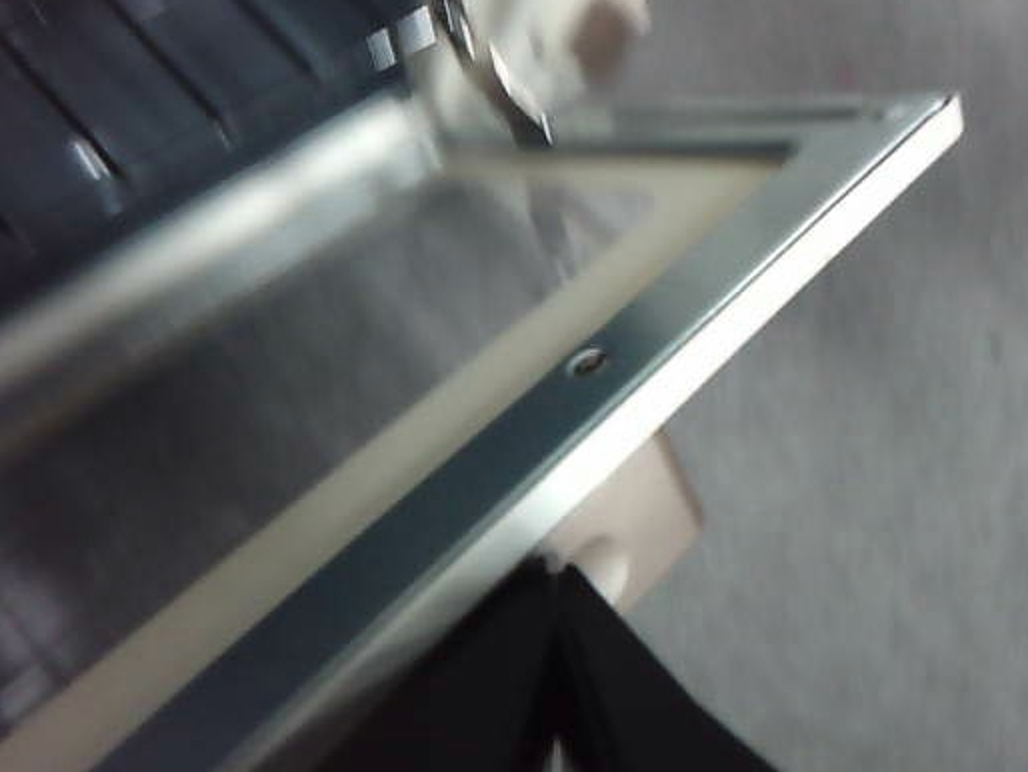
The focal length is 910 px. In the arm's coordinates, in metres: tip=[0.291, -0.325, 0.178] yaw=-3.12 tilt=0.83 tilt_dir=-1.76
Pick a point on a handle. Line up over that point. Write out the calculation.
Handle: at (647, 521)
Spot straight below the gripper: (440, 707)
Offset right in the image ≈ 0.016 m
Offset up in the image ≈ 0.015 m
Image right, in the arm's axes = (cos(yaw), sin(yaw)) = (cos(-3.12), sin(-3.12)) = (-1.000, -0.022)
Image up, in the arm's axes = (-sin(yaw), cos(yaw)) = (0.022, -1.000)
Move = offset right * image right + offset up * image up = 0.016 * (-1.000, -0.022) + 0.015 * (0.022, -1.000) = (-0.016, -0.015) m
Goal = tip + move = (0.291, -0.325) + (-0.016, -0.015) = (0.275, -0.340) m
Length of the move = sqrt((-0.016)^2 + (-0.015)^2) = 0.022 m
Lined up to begin with (within 0.02 m)? 0.022 >= 0.02, so no
